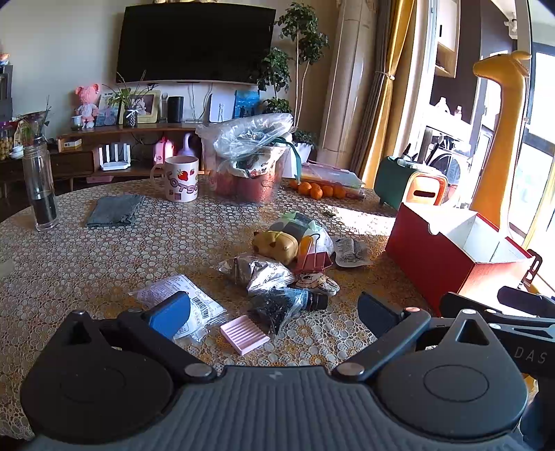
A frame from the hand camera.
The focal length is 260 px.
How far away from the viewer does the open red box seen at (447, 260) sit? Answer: 339 millimeters
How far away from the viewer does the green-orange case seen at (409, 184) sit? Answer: 624 millimeters
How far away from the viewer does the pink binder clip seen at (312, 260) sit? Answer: 395 millimeters
